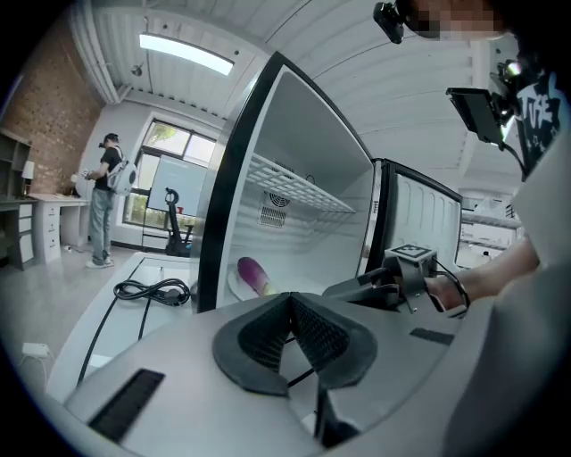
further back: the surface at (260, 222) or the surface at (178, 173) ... surface at (178, 173)
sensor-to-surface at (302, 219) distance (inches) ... 19.4
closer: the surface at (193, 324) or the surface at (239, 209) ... surface at (193, 324)
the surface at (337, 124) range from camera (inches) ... 9.5
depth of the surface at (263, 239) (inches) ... 16.0
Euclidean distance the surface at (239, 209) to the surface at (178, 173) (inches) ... 119.4
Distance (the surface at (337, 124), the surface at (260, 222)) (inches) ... 12.6
